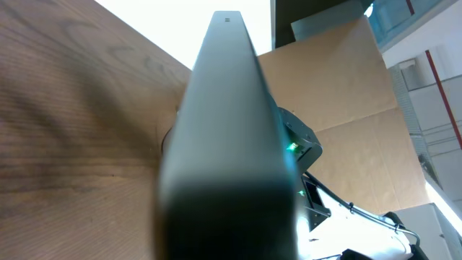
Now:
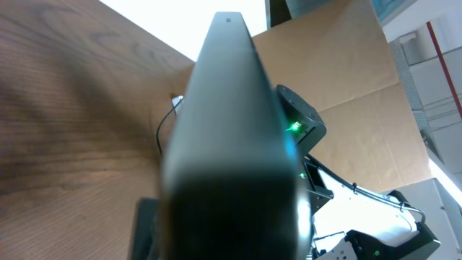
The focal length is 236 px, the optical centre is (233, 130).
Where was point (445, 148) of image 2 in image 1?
[444, 174]
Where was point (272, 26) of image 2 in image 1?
[276, 47]
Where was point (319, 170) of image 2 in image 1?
[317, 188]
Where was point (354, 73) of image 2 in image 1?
[354, 96]
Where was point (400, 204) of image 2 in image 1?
[395, 225]
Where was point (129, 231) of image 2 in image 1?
[131, 237]
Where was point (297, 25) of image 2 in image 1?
[300, 47]
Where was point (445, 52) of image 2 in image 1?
[443, 80]
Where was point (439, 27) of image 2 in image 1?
[437, 56]
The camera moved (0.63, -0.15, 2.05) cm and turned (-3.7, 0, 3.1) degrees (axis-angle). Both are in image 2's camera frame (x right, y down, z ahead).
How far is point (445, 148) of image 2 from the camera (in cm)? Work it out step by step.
In image 1: (444, 174)
Lens distortion: small
Corrected for the turn = (444, 174) rotated by (3.7, 0, -3.1) degrees = (444, 147)
Disparity in x = 444 − 445 = -1 px, too small to triangulate
Depth ≈ 295.8 cm
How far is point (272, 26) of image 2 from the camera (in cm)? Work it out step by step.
In image 1: (276, 47)
Lens distortion: small
Corrected for the turn = (276, 47) rotated by (3.7, 0, -3.1) degrees = (272, 27)
Disparity in y = 27 − 26 = 1 px, too small to triangulate
Depth ≈ 104.4 cm
